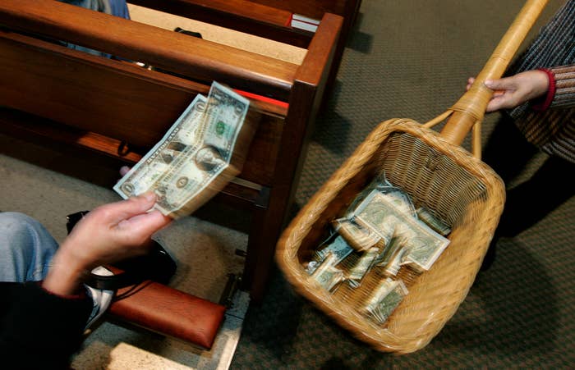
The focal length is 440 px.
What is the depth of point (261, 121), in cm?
61.7
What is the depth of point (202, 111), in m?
0.623
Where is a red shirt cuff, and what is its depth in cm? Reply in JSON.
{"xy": [549, 95], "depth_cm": 74.0}
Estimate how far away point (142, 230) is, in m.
0.589
